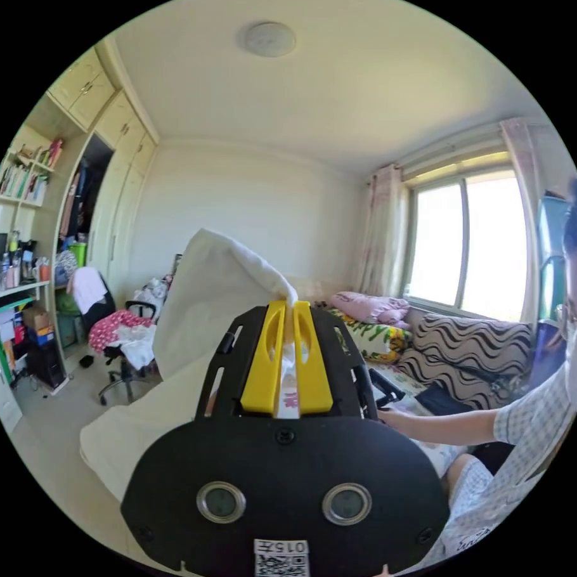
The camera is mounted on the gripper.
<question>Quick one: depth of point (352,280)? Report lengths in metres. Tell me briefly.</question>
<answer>Close to 2.89 m.</answer>
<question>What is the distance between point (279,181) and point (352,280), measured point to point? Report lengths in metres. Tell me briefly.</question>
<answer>Close to 2.02 m.</answer>
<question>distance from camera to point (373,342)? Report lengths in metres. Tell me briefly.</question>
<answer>That's 1.52 m.</answer>
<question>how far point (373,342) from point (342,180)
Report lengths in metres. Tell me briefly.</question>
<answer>I get 2.79 m.</answer>
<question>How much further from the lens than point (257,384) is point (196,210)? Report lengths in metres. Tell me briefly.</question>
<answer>My estimate is 2.22 m.</answer>
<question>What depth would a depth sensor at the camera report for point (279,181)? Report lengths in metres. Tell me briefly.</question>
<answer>I'd estimate 2.55 m.</answer>
